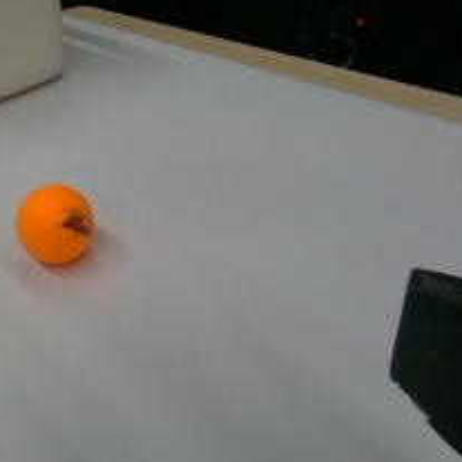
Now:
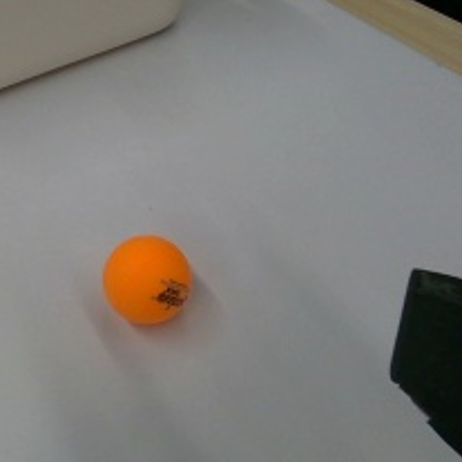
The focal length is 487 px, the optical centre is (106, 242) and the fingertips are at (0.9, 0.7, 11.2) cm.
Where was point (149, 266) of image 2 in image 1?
[53, 201]
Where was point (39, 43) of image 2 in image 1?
out of view
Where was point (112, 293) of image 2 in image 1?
[24, 235]
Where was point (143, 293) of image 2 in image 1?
[50, 224]
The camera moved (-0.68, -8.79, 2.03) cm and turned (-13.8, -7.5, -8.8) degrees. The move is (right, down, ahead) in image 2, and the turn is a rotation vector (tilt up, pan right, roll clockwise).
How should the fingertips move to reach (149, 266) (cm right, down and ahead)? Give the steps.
Match in image 1: (53, 201)
Lens distortion: small
With the camera's turn undone = (53, 201) rotated by (13.8, 7.5, 8.8) degrees = (132, 76)
Disparity in y = 76 - 266 = -190 px
Pixels from centre = 76 - 242 = -166 px
Depth = (focal length * move down - pixels from centre * move ahead) / disparity = (487 * (-8.79) - (-166) * 2.03) / (-190) = (-4280.73 - (-336.98)) / (-190) = -3943.75 / (-190) = 20.8 cm
Right of the camera = (x - centre x) * depth / focal length = (149 - 106) * 20.8 / 487 = 1.8 cm
Down from the camera = (y - centre y) * depth / focal length = (266 - 242) * 20.8 / 487 = 1.0 cm
From the fingertips = (right, down, depth) - fingertips = (1.8, 1.0, 20.8) - (0.9, 0.7, 11.2) = (0.9, 0.3, 9.6) cm
Between the fingers? no
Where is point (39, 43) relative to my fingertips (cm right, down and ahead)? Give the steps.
Match in image 1: out of view, so can't triangulate
Depth by eye ≈ 32.9 cm
Right of the camera ≈ -4.6 cm
Down from the camera ≈ -13.6 cm
From the fingertips = (right, down, depth) - fingertips = (-4.6, -13.6, 32.9) - (0.9, 0.7, 11.2) = (-5.5, -14.3, 21.7) cm
Between the fingers? no
